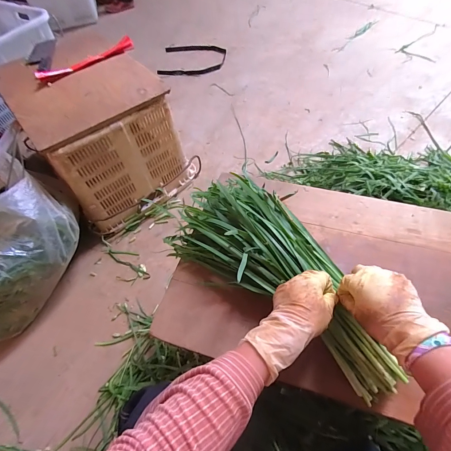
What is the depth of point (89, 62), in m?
1.01
